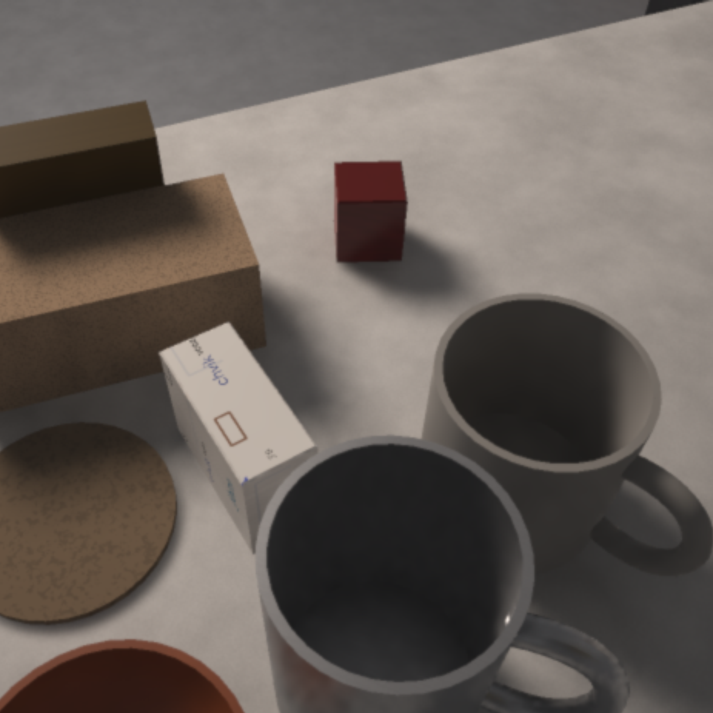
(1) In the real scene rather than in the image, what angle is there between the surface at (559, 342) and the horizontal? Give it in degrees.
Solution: 90
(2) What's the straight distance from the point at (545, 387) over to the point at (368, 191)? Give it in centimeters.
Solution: 13
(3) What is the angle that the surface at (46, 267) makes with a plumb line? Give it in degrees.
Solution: 90
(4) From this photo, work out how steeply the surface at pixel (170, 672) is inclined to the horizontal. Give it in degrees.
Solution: 63
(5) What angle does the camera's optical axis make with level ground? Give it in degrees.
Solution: 51
